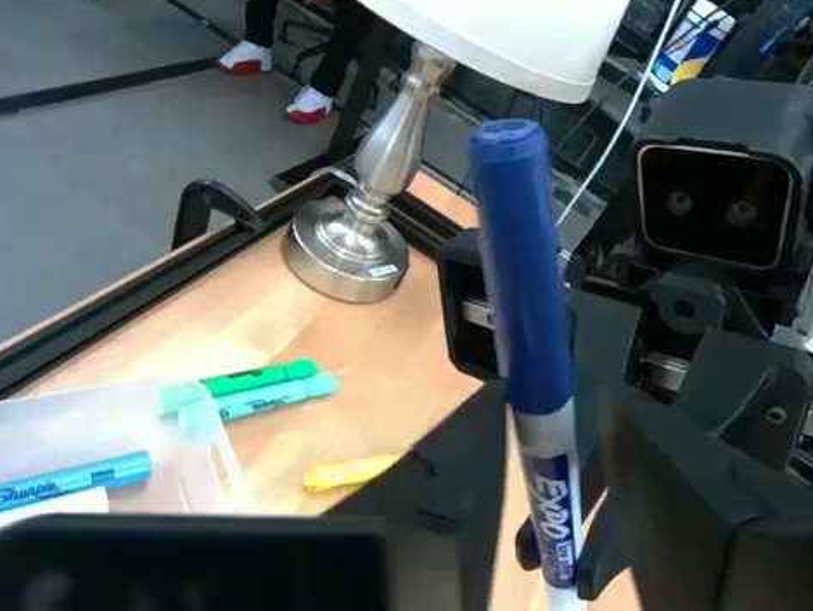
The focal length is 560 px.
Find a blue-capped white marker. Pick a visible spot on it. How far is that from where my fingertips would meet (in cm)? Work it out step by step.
Where the fingertips would meet: at (539, 402), depth ≈ 11.0 cm
Blue-capped white marker: at (514, 284), depth ≈ 8.7 cm
Ahead = object depth − fingertip depth = 8.7 − 11.0 = -2.3 cm
Right of the fingertips ≈ -0.6 cm
Down from the fingertips ≈ -2.2 cm
Distance = √(ahead² + right² + down²) = √((-2.3)² + (-0.6)² + (-2.2)²) = 3.2 cm
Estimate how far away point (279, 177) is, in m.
2.222
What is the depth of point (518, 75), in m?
0.386
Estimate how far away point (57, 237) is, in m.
1.539
